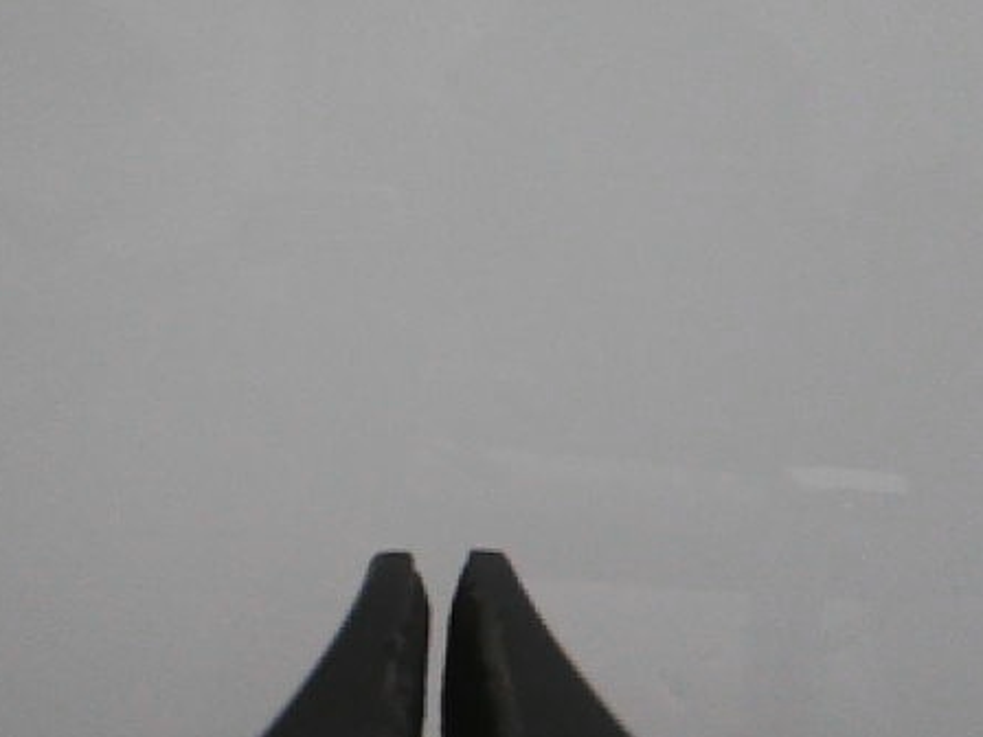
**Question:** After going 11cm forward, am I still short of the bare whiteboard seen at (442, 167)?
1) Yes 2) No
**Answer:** 1

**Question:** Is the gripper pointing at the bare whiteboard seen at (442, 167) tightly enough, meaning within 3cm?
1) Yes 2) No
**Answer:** 1

